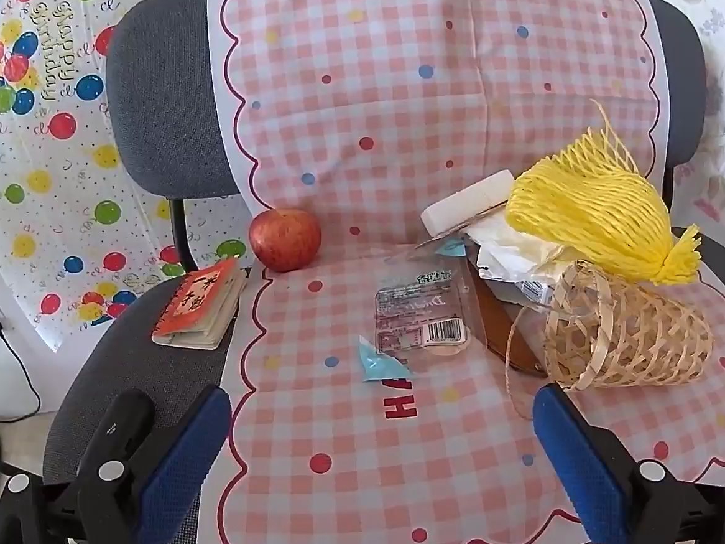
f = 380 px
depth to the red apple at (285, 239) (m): 0.398
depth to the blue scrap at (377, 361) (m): 0.301
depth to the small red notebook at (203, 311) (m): 0.327
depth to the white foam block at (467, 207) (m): 0.380
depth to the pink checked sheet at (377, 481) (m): 0.227
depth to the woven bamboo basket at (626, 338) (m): 0.208
